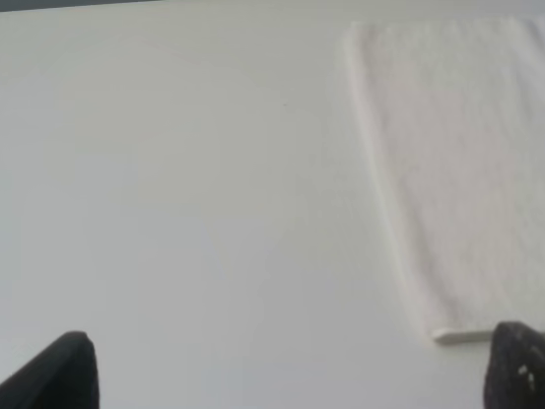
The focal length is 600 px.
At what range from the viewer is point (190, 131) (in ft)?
1.769

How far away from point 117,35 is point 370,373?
1.420 feet

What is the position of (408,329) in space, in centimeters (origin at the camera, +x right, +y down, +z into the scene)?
(9.4, 8.6, 41.4)

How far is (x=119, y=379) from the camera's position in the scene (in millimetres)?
392

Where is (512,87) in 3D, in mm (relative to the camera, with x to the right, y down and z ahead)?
(226, -110, 568)

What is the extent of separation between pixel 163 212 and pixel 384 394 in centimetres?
21.9

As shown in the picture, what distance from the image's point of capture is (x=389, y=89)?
56.5 centimetres

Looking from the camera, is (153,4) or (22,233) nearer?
(22,233)

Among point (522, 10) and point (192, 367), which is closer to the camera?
point (192, 367)

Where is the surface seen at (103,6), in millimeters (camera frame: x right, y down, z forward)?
(-185, -218, 661)

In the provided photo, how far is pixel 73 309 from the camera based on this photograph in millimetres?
424

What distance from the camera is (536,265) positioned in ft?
1.460

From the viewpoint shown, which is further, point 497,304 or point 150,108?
point 150,108

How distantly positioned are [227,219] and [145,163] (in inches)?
3.75

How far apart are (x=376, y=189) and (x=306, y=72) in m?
0.163

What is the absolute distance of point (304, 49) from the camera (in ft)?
2.020

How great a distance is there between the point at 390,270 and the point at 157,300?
172mm

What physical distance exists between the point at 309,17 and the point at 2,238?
38.7cm

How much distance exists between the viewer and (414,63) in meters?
0.592

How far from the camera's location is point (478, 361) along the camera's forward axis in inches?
15.75

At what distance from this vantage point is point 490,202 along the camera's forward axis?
47.9cm
